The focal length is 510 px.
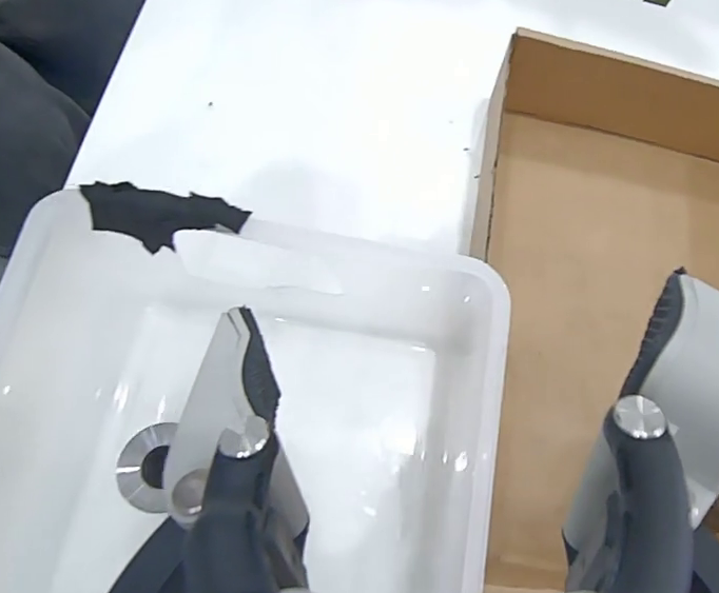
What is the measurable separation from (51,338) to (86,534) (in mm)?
103

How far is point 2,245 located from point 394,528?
47.3cm

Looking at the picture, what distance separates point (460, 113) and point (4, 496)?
0.338 metres

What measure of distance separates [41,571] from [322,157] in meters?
0.274

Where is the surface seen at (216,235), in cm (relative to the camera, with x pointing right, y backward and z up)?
(-6.1, -23.2, 2.6)

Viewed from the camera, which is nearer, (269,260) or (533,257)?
(269,260)

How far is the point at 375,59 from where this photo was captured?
0.384 meters

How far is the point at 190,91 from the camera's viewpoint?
371 millimetres

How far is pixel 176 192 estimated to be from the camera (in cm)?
34.5

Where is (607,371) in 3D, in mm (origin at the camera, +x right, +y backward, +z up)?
(154, -295, -48)

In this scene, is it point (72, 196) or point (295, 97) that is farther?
point (295, 97)

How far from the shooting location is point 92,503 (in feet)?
0.918

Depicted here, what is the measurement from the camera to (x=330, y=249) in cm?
22.4

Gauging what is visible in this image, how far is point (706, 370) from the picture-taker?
81 mm

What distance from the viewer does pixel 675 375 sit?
3.26 inches

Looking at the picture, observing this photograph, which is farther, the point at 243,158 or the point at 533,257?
the point at 243,158

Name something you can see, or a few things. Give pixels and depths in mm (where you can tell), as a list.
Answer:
- black scrap [158,212]: 226 mm
- clear bin [282,267]

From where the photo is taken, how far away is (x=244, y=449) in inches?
3.73
